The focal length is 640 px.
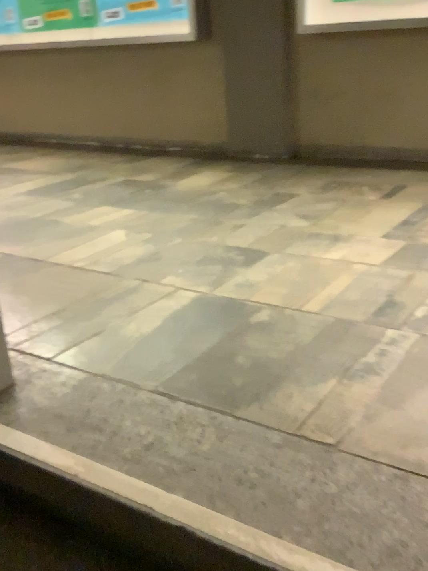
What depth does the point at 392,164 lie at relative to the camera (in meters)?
3.82

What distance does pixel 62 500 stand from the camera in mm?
1331

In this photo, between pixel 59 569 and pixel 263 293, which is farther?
pixel 263 293

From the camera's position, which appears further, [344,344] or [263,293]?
[263,293]

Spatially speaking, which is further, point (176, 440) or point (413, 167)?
point (413, 167)

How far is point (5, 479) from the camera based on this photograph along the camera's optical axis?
1.45 meters

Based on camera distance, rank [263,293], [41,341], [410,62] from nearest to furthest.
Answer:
1. [41,341]
2. [263,293]
3. [410,62]

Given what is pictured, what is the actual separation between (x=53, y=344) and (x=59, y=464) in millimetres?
551

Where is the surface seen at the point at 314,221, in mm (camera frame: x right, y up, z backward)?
(431, 275, -2762)

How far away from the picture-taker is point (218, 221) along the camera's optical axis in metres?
2.86

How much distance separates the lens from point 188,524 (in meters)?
1.11

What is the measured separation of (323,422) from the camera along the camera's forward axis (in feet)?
4.49

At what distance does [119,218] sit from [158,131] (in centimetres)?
200

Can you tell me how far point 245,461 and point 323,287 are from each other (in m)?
0.93

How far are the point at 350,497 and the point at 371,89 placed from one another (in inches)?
125

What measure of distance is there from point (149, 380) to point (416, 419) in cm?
63

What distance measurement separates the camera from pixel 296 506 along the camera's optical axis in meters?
1.12

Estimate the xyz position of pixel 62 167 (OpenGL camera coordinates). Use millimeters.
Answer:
(-1001, 779, -4264)

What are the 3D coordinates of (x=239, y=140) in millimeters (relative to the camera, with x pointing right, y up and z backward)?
(171, 984, -4368)

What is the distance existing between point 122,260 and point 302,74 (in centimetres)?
217

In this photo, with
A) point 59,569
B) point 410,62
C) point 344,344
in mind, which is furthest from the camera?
point 410,62

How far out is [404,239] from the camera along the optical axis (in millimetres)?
2463

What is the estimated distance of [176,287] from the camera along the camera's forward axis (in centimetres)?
216
